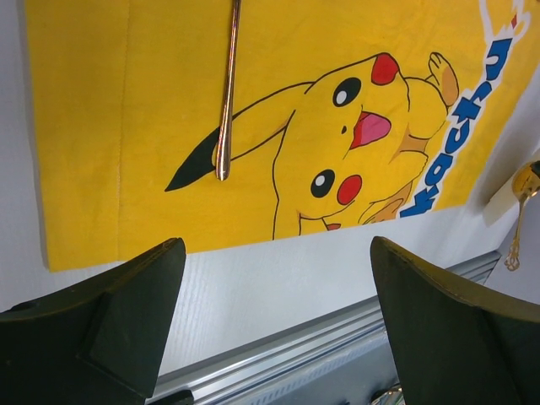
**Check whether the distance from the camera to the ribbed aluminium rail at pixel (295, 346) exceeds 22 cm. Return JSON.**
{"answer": true}

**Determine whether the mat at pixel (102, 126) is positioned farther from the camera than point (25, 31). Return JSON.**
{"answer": true}

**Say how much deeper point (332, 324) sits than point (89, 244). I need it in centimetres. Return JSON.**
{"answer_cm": 26.7}

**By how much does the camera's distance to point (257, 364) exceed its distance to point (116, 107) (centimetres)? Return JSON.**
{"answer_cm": 23.9}

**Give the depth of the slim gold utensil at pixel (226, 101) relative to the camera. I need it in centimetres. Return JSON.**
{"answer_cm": 22.1}

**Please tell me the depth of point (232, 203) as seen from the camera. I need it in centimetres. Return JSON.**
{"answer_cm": 26.8}

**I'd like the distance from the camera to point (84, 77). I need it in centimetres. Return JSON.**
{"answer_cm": 17.0}

